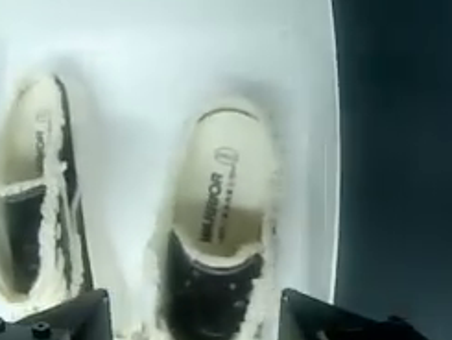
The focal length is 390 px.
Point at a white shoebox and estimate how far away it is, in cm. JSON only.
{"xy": [168, 23], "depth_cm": 30.1}
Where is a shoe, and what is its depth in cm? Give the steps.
Position in the image: (209, 257)
Opposite edges: (148, 258), (272, 276)
Apparent span = sqrt((272 - 148)^2 + (276 - 258)^2) = 125 px
Actual span ≈ 7.7 cm
Distance = focal length * actual span / apparent span = 390 * 7.7 / 125 = 24.0 cm
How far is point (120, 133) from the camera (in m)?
0.322
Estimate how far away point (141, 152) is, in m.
0.318
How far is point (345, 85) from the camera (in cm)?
29.5
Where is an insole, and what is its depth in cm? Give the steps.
Position in the image: (229, 159)
Opposite edges: (180, 176), (271, 189)
Apparent span = sqrt((271 - 180)^2 + (189 - 176)^2) = 92 px
Actual span ≈ 6.7 cm
Distance = focal length * actual span / apparent span = 390 * 6.7 / 92 = 28.4 cm
